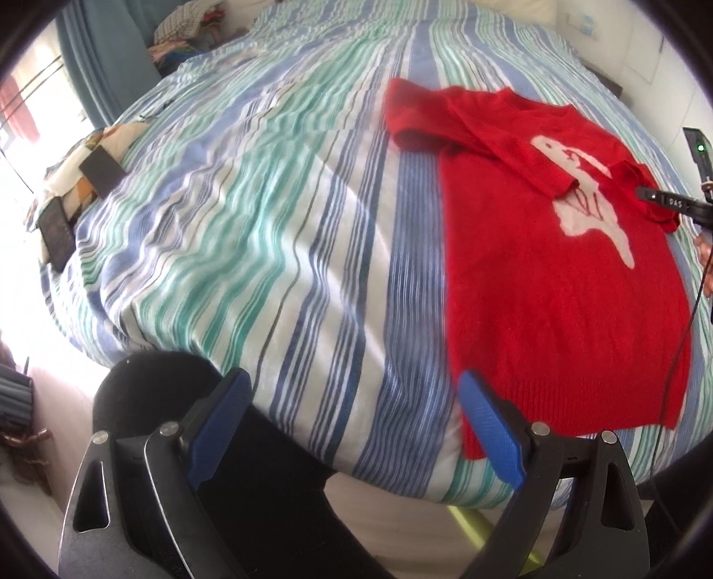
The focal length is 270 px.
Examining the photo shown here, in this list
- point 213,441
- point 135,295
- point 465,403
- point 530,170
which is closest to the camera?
point 213,441

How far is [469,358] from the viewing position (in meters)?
0.15

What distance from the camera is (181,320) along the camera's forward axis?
147mm

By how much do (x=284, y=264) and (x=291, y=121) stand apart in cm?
22.1

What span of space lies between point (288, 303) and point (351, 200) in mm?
107

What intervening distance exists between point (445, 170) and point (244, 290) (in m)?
0.21

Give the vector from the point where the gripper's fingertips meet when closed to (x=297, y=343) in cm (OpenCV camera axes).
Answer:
(-3.2, -0.7, 2.6)

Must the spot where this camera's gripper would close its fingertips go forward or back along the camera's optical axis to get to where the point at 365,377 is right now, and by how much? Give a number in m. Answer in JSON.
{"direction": "forward", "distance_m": 0.021}

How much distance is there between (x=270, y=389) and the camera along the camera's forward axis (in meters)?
0.14

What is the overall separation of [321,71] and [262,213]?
382mm

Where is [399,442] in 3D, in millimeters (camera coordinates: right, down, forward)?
(27, 85, 139)

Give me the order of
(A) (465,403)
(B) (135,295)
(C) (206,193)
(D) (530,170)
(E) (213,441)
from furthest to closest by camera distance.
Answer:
1. (C) (206,193)
2. (D) (530,170)
3. (B) (135,295)
4. (A) (465,403)
5. (E) (213,441)

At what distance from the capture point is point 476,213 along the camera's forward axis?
205 mm

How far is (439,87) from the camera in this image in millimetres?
318

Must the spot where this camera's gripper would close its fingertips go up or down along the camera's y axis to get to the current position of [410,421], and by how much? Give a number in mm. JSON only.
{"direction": "down", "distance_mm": 37}

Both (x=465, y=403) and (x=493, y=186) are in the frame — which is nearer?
(x=465, y=403)

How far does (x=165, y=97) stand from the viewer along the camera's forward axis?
1.689 feet

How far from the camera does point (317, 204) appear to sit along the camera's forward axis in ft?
0.73

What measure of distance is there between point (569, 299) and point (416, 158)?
0.19 meters

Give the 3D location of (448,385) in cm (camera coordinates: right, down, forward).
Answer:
(5.6, 5.3, 14.9)

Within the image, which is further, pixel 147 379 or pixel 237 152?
pixel 237 152

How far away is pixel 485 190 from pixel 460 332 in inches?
5.53

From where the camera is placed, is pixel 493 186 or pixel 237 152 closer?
pixel 493 186

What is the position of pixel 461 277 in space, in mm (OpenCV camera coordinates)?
(76, -12, 181)

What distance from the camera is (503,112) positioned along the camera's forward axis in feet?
0.92

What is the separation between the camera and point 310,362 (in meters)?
0.15

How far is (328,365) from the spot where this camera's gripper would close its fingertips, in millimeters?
27
